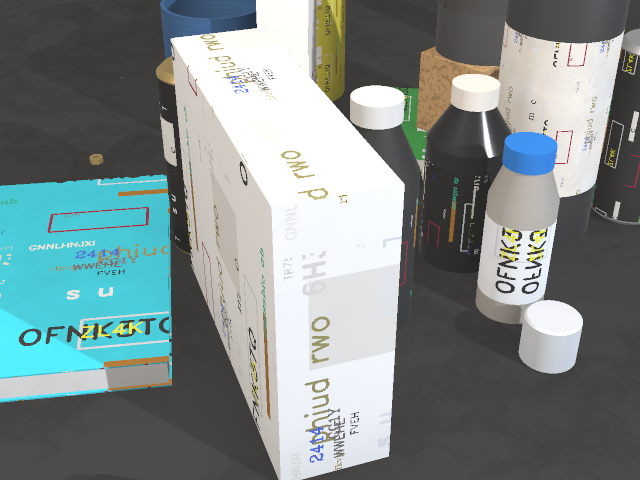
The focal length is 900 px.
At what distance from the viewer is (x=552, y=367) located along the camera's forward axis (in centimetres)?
51.8

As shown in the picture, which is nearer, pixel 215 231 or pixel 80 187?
pixel 215 231

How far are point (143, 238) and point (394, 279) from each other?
0.848ft

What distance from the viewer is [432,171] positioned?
58.4 cm

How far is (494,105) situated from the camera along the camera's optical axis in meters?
0.562

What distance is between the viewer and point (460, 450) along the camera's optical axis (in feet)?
1.546

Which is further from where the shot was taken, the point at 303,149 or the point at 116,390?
the point at 116,390

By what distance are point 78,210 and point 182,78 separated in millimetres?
177

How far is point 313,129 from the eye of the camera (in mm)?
423

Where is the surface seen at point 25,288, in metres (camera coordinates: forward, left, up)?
(0.563, 0.185, -0.030)

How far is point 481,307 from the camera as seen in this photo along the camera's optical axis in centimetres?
57.0

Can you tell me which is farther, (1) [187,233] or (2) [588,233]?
(2) [588,233]

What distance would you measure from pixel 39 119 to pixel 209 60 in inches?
14.69

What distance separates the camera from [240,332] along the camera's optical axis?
48.1 centimetres

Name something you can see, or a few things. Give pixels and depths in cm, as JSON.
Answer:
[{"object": "cylinder", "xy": [550, 336], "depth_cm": 50.7}, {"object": "bottle", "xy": [461, 174], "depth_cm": 56.9}]

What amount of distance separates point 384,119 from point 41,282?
24.5cm

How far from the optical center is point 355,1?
110.2 cm

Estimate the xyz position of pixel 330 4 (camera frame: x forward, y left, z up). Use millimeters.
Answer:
(784, -9, 205)
